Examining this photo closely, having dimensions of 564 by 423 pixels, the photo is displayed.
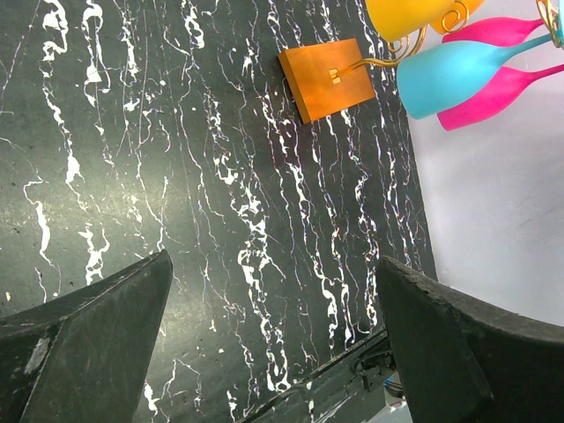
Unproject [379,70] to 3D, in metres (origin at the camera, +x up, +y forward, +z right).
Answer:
(0.314, 0.755, 0.227)

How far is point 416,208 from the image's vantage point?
79.5 centimetres

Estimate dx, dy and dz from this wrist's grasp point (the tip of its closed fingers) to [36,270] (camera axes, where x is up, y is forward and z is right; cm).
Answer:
(-3.5, 17.7, -22.6)

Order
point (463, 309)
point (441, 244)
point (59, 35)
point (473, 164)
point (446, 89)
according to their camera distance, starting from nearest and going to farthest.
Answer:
point (463, 309) → point (59, 35) → point (446, 89) → point (473, 164) → point (441, 244)

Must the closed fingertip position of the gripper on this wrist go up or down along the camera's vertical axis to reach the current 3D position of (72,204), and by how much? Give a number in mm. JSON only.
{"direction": "up", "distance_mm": 29}

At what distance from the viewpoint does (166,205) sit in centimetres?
41.6

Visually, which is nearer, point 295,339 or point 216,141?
point 216,141

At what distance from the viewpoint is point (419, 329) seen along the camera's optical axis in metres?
0.10

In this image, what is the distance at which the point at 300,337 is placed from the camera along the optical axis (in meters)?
0.53

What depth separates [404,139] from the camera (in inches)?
31.18

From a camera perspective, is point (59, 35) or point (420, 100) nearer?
point (59, 35)

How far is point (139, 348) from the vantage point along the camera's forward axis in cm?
11.5

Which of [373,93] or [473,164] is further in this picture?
[473,164]

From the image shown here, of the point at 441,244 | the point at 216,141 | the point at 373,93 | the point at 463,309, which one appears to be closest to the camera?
the point at 463,309

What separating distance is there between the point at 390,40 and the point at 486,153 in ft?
1.47

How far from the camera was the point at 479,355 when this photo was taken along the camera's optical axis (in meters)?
0.07

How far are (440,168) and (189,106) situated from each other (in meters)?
0.62

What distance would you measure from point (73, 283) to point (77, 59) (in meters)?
0.24

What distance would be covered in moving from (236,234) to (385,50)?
0.59 metres

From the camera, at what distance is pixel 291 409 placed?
19.80 inches

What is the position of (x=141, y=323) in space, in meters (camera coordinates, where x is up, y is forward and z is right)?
(-0.037, 0.116, -0.045)

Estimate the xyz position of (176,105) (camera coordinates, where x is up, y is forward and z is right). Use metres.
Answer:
(0.138, 0.438, -0.126)

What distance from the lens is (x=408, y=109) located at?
45.2 cm

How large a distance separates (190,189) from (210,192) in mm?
28

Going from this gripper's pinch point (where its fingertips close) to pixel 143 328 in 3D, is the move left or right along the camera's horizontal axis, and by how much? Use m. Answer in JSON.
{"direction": "left", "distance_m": 0.044}

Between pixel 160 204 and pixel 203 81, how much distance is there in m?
0.18

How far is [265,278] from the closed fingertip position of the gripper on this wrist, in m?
0.36
